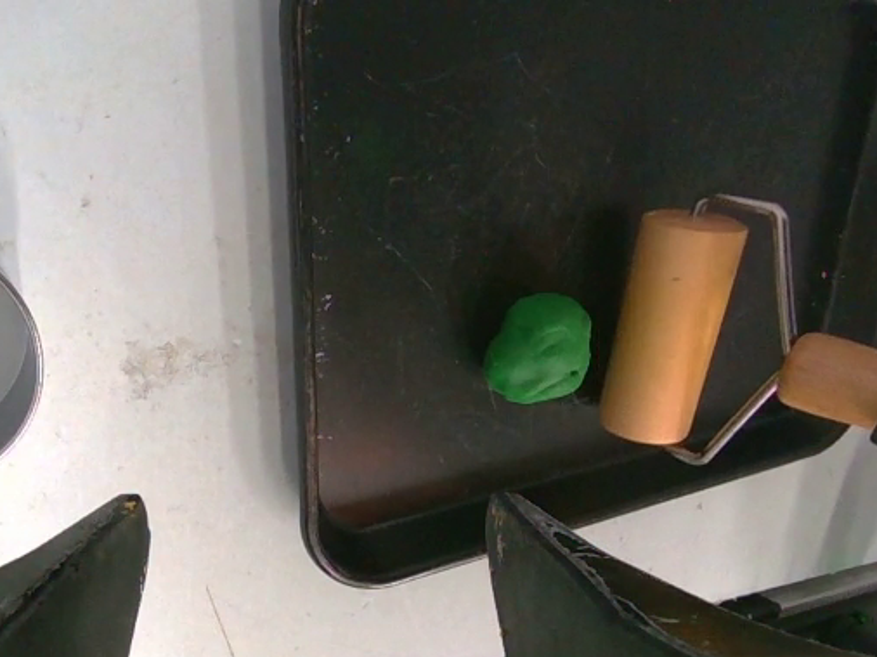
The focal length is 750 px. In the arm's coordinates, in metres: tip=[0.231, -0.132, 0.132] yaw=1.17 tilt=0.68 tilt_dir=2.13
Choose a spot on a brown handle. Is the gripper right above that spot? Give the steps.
Brown handle: at (844, 382)
Spot straight below the gripper: (163, 357)
Gap right in the picture ≈ 0.214 m
Gap up in the picture ≈ -0.008 m
Picture right, in the arm's axes = (cos(yaw), sin(yaw)) = (cos(1.17), sin(1.17)) = (0.390, 0.921)
Picture up, in the arm's axes = (-sin(yaw), cos(yaw)) = (-0.921, 0.390)
Move = gap right × picture right + gap up × picture up = 0.214 × (0.390, 0.921) + (-0.008) × (-0.921, 0.390) = (0.091, 0.194) m
Target = tip + move = (0.231, -0.132) + (0.091, 0.194) = (0.322, 0.062) m
Distance to move = √(0.091² + 0.194²) = 0.214 m
Lined up (within 0.02 m)? 0.214 ≥ 0.02, so no
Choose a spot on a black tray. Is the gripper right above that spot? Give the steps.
Black tray: at (508, 122)
Spot straight below the gripper: (163, 357)
Gap right in the picture ≈ 0.139 m
Gap up in the picture ≈ 0.077 m
Picture right, in the arm's axes = (cos(yaw), sin(yaw)) = (cos(1.17), sin(1.17)) = (0.390, 0.921)
Picture up, in the arm's axes = (-sin(yaw), cos(yaw)) = (-0.921, 0.390)
Move = gap right × picture right + gap up × picture up = 0.139 × (0.390, 0.921) + 0.077 × (-0.921, 0.390) = (-0.017, 0.158) m
Target = tip + move = (0.231, -0.132) + (-0.017, 0.158) = (0.214, 0.026) m
Distance to move = √((-0.017)² + 0.158²) = 0.159 m
Lined up (within 0.02 m)? 0.159 ≥ 0.02, so no
